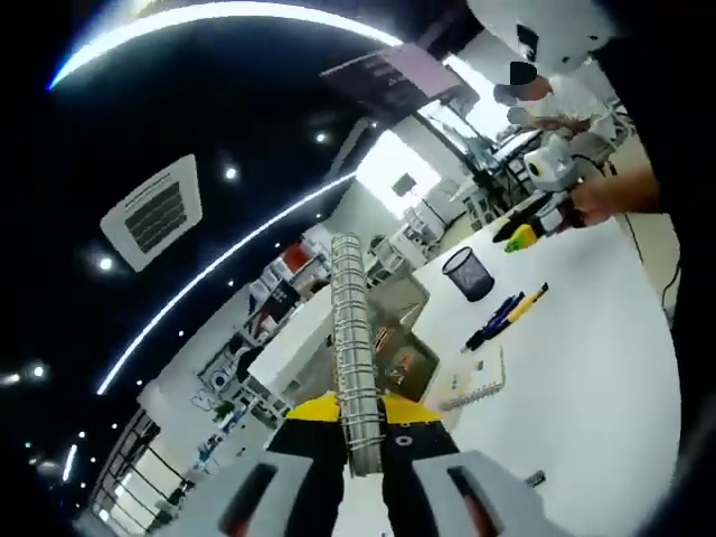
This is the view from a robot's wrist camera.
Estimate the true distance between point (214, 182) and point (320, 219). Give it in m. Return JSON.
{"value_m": 4.15}
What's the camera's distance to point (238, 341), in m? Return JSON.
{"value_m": 2.33}
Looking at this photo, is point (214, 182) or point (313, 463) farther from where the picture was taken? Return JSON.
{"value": "point (214, 182)"}
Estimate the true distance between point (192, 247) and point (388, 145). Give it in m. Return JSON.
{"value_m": 4.37}
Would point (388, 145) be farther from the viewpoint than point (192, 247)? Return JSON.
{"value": true}
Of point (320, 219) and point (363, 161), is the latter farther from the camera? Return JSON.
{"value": false}
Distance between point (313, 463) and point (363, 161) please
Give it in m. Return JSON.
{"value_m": 5.90}
